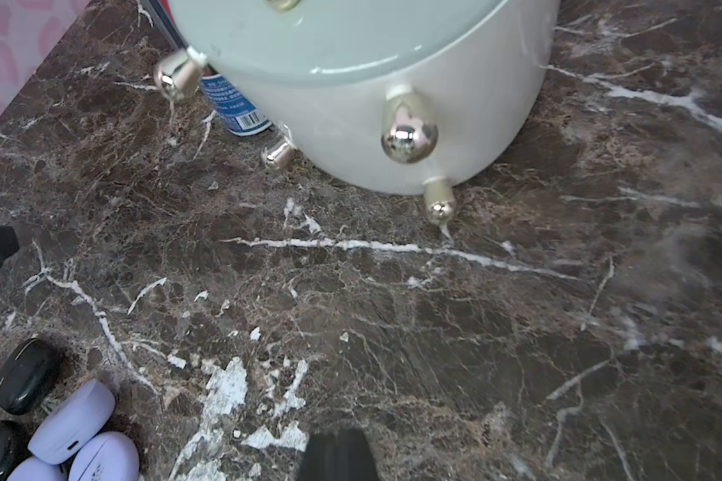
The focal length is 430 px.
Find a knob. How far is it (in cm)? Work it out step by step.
Position in the image: (408, 124)
Edge pixels: (409, 91), (409, 163)
Apparent span = 163 - 91 = 72 px
Physical span ~ 3.1 cm
Depth = focal length * physical span / apparent span = 430 * 3.1 / 72 = 18.5 cm
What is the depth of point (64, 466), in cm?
32.0
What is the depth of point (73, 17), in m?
0.658
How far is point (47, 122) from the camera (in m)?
0.529
